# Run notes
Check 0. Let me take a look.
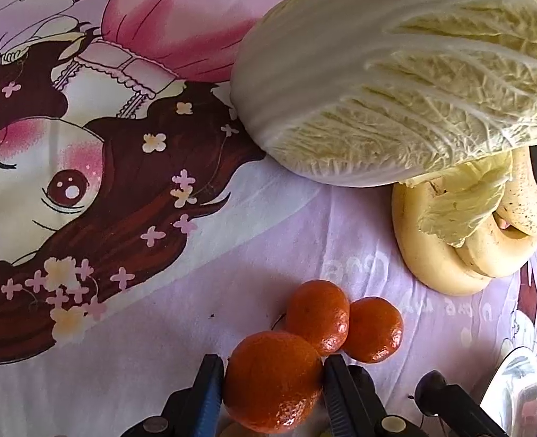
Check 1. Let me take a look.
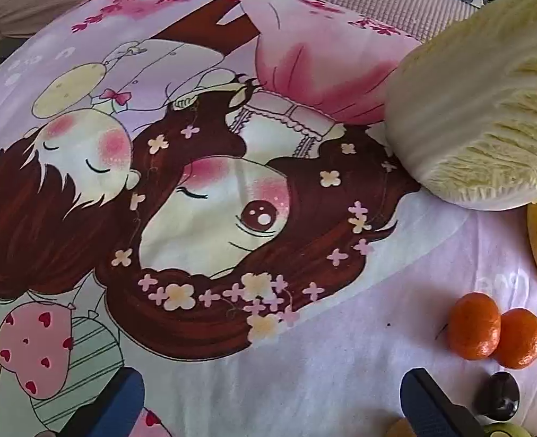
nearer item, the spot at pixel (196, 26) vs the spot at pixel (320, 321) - The spot at pixel (320, 321).
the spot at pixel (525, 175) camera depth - 121 millimetres.
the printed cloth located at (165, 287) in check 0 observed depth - 142 millimetres.
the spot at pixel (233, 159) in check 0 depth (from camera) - 180 millimetres.
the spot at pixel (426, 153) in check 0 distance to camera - 118 millimetres.
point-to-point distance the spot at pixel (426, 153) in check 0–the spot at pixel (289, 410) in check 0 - 110 millimetres.
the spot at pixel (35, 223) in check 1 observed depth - 178 millimetres.
